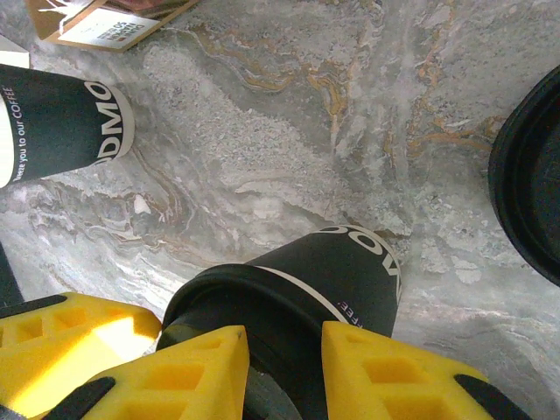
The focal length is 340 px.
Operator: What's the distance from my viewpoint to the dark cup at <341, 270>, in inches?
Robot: 5.2
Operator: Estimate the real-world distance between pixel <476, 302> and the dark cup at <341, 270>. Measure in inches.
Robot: 3.8
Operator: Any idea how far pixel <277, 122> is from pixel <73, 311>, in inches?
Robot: 5.8
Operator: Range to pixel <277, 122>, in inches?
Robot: 8.4
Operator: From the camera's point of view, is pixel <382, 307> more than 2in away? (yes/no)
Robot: yes
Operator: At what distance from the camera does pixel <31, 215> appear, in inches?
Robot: 16.4
